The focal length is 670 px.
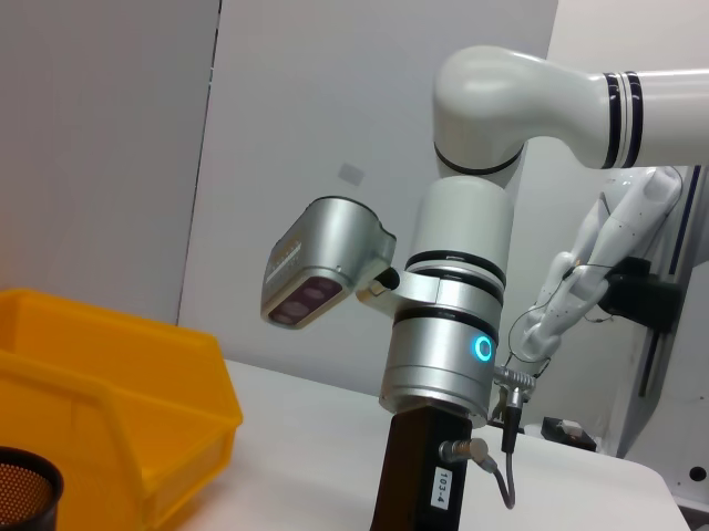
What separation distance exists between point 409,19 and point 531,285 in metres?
1.90

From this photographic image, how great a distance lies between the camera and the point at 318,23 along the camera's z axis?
2.731 ft

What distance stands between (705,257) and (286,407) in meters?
1.58

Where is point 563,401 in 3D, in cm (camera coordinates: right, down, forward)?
(80.8, 49.6, 253.8)

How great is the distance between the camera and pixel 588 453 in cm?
75.9

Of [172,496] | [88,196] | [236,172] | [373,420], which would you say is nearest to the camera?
[172,496]

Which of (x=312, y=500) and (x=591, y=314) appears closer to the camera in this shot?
(x=312, y=500)

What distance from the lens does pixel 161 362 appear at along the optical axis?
0.54 m

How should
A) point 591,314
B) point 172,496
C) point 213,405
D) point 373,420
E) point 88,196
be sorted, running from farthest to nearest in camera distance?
point 591,314, point 373,420, point 88,196, point 213,405, point 172,496

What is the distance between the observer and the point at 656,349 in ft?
6.52

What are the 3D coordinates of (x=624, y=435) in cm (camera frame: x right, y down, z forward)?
(83.0, 50.0, 204.1)

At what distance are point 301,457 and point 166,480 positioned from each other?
8.16 inches

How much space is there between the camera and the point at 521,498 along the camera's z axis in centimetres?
62.0

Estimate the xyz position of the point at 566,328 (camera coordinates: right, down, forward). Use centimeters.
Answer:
(61.6, 16.7, 190.2)

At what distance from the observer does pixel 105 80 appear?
2.148 ft

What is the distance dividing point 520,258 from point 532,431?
64.8 centimetres

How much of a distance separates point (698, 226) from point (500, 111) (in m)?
1.69

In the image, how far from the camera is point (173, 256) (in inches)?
33.96

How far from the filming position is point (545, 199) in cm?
253.6

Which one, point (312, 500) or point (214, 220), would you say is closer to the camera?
point (312, 500)

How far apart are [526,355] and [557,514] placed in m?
1.41

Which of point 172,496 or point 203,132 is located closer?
point 172,496

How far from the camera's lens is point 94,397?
409mm
